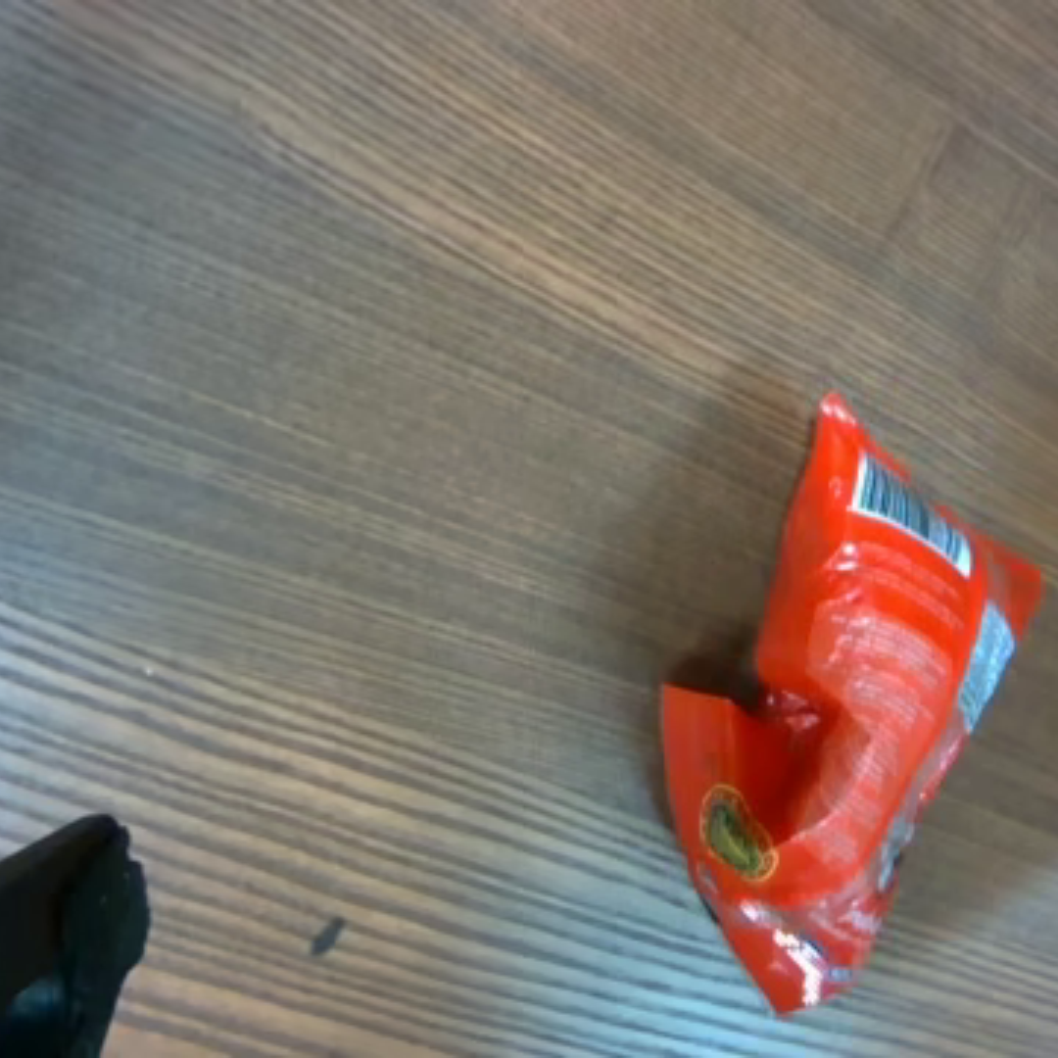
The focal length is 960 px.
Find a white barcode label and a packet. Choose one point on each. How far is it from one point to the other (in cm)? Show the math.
White barcode label: pixel (889, 501), depth: about 25.1 cm
Packet: pixel (900, 601), depth: about 24.3 cm
Offset across the image: about 2.6 cm
Depth offset = 25.1 - 24.3 = 0.8 cm
Total distance = sqrt(offset across the image^2 + depth offset^2) = sqrt(2.6^2 + 0.8^2) = 2.7 cm
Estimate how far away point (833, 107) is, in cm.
25.5
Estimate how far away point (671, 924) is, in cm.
30.3
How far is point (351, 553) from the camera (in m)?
0.247
